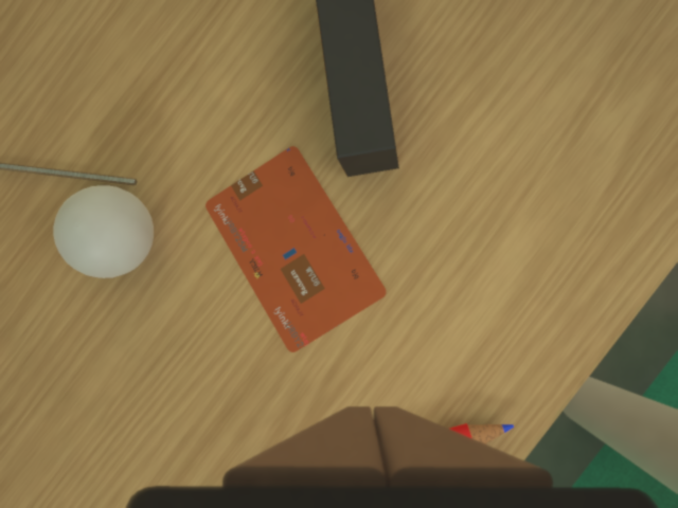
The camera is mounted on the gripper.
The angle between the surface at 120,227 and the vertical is 41 deg.
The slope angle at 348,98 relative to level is 0 deg.
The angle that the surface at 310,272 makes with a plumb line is 90 deg.
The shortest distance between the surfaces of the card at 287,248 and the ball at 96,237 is 2.6 cm.
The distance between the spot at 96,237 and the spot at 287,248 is 8.4 cm.
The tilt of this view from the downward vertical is 11 deg.
